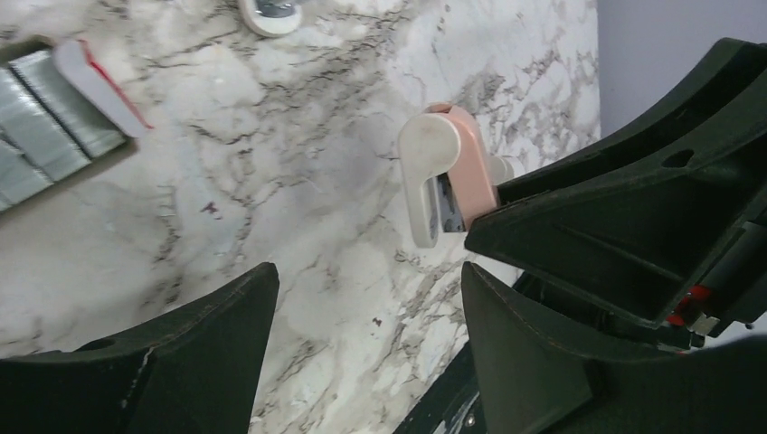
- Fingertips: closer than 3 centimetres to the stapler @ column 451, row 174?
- nope
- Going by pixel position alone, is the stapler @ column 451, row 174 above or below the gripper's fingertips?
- above
